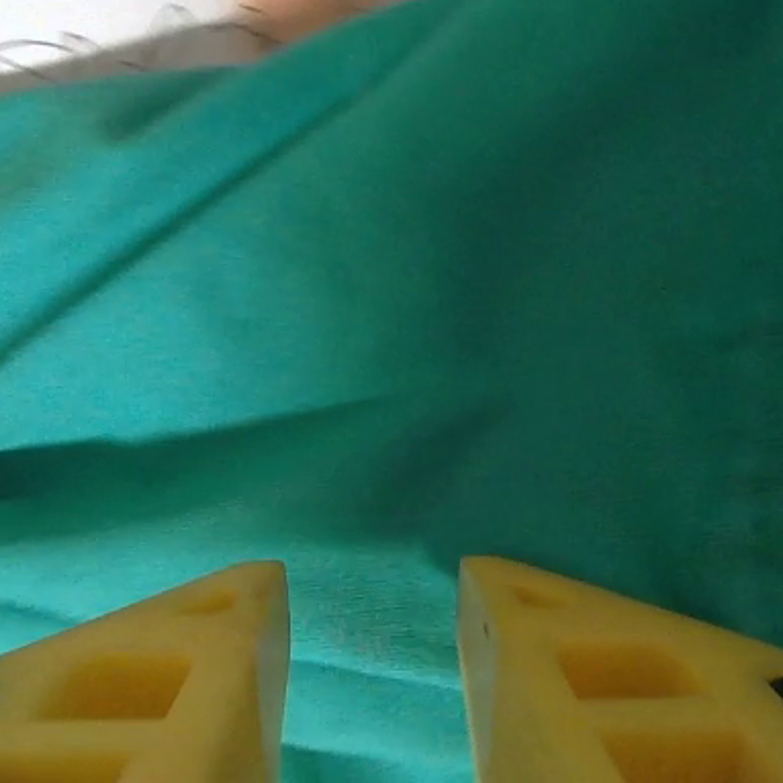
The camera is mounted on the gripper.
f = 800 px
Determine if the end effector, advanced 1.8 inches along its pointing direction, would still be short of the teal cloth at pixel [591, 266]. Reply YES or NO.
NO.
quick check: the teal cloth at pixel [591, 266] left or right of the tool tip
right
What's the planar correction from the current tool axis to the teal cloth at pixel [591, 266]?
Right by 1.0 inches, then up by 1.3 inches.
